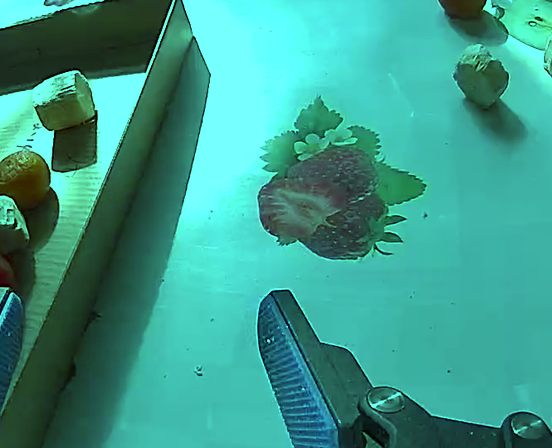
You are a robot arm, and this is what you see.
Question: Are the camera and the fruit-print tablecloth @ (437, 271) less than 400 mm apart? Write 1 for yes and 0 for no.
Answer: 1

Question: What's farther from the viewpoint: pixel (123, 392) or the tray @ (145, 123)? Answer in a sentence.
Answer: The tray @ (145, 123) is farther.

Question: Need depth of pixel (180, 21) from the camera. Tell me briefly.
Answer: Looks like 294 mm.

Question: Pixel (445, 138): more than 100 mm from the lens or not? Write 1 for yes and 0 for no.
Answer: 1

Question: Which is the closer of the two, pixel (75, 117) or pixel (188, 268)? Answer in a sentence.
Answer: It looks like pixel (188, 268) is nearer.

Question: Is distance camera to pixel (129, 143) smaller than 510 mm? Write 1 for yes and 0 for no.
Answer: 1

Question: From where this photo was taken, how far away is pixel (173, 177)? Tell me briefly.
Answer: 251 mm from the camera.

